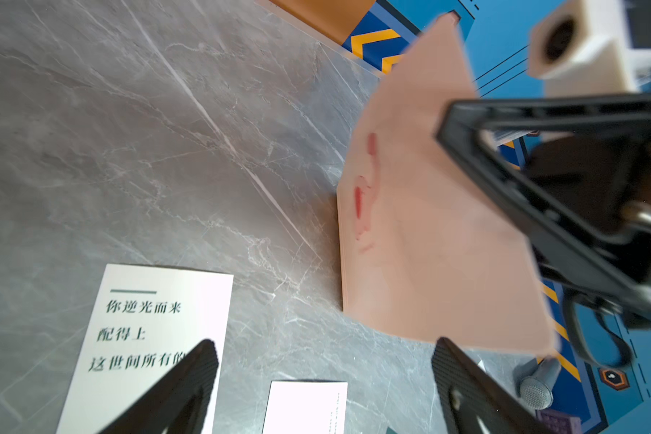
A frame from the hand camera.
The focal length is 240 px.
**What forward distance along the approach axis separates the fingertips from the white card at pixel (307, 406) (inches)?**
Roughly 2.8 inches.

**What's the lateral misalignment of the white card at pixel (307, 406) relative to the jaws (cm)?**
Just about 2.0 centimeters to the left.

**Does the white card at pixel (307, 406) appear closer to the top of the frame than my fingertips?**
No.

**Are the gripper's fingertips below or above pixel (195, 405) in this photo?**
In the photo, the gripper's fingertips are above pixel (195, 405).

